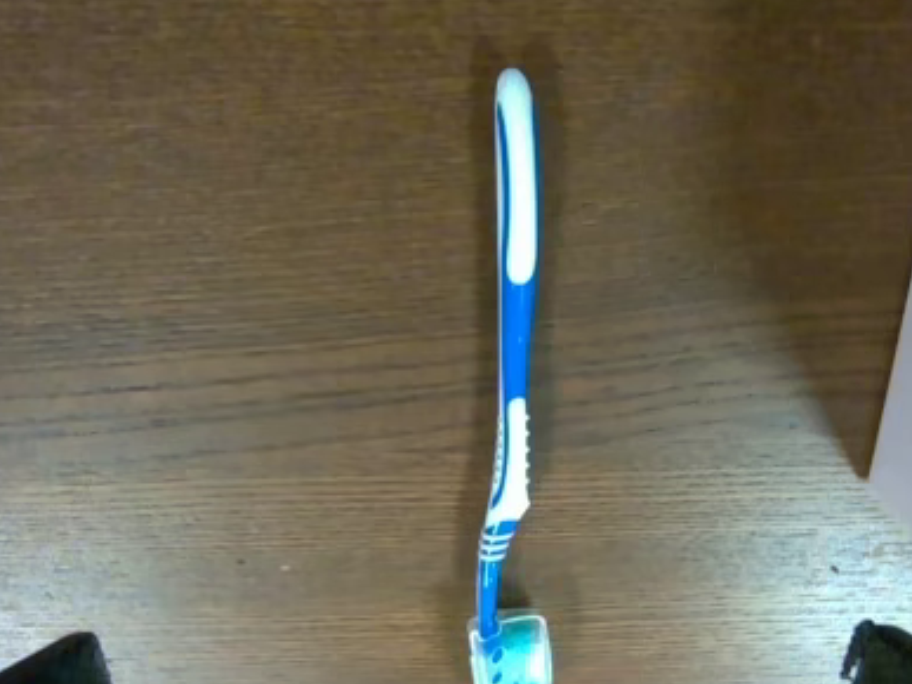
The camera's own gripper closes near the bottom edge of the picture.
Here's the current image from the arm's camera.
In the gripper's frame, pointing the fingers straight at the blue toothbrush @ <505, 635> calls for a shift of 0.5 cm to the right and 9.5 cm down.
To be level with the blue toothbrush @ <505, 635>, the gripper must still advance 10.7 cm.
